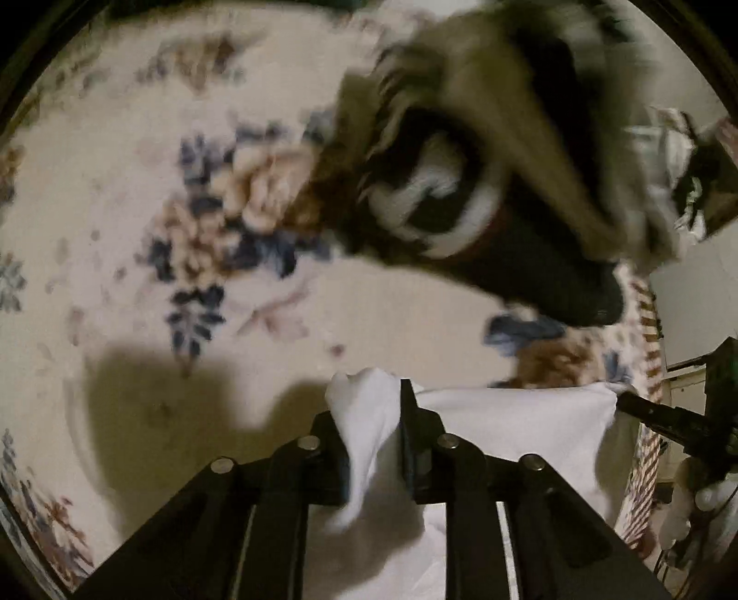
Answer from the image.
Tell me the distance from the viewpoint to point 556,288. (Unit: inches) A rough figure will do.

Approximately 7in.

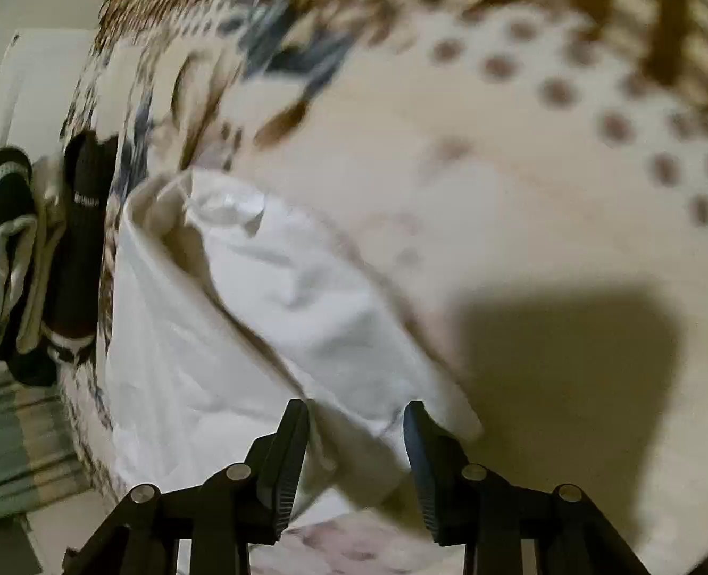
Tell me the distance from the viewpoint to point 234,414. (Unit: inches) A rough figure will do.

Approximately 6in.

